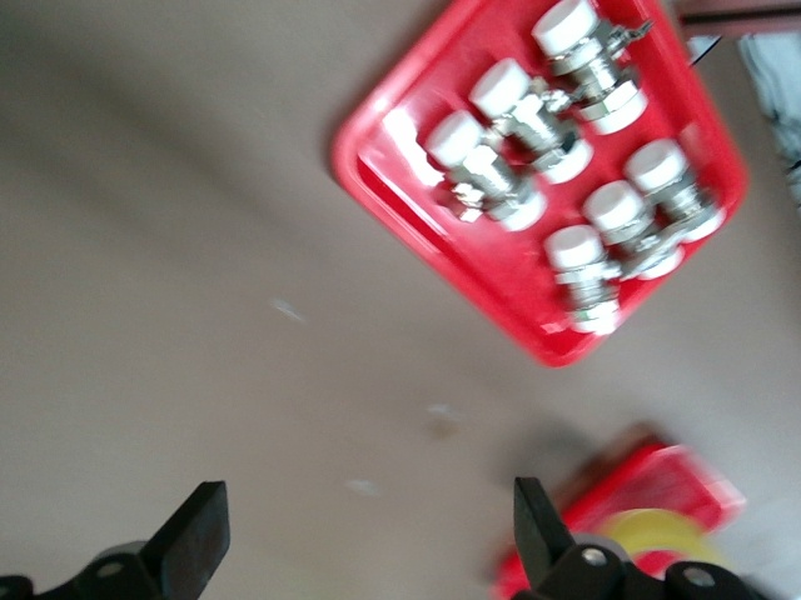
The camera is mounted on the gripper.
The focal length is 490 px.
Exercise: find the lateral displacement from the fingertips to the red tray located at (498, 268). A rough figure will do.
10 centimeters to the right
What is the depth gap between the gripper fingertips and the red tray located at (498, 268), along the approach direction only? A rough figure will do.
31 centimeters
From the camera's perspective on the wrist, up or down to point at the red tray located at (498, 268)?
Up
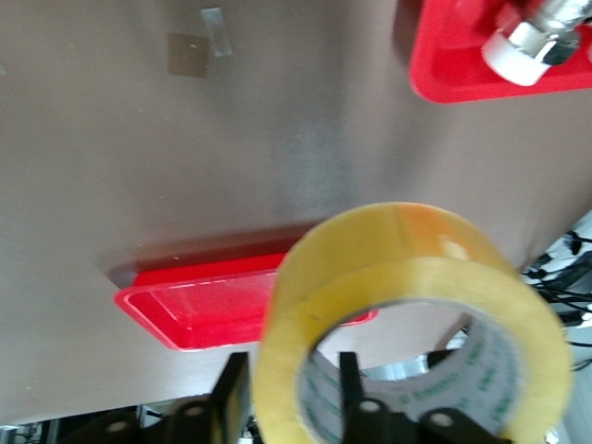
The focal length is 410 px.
Exercise: find the lateral displacement from the fingertips to the tape located at (391, 254). A rough figure will do.
3 centimeters to the right
From the camera's perspective on the wrist, up or down to point at the tape located at (391, 254)?
Up
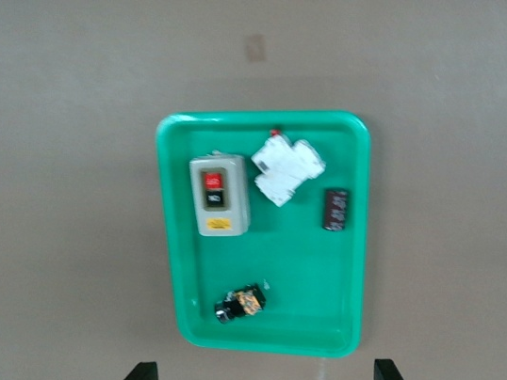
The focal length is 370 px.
Exercise: find the lateral displacement from the fingertips to the green tray located at (310, 265). A rough figure will do.
4 centimeters to the right
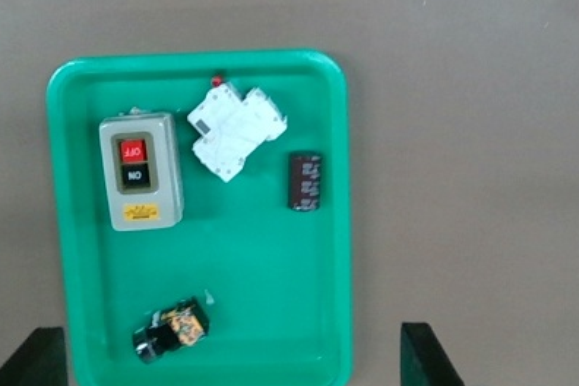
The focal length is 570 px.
Exercise: find the lateral displacement from the fingertips to the green tray located at (272, 268). A rough figure will do.
1 centimeter to the right
